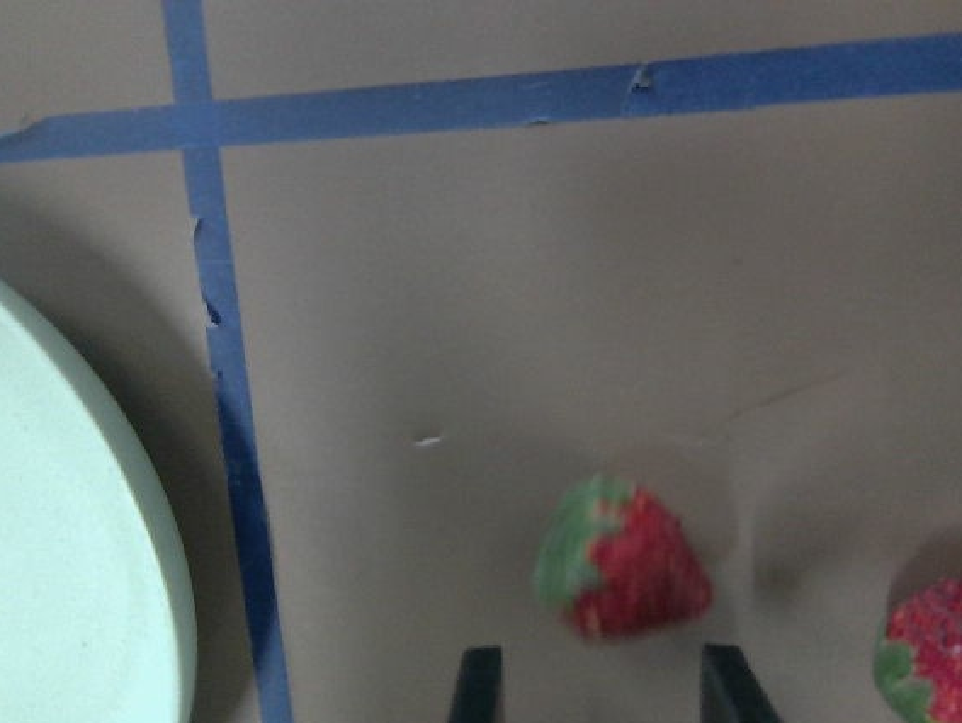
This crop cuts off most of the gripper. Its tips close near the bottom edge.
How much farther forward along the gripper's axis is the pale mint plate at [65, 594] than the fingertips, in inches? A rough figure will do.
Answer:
About 2 in along the axis.
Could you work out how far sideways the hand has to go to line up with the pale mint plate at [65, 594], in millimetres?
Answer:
Approximately 139 mm left.
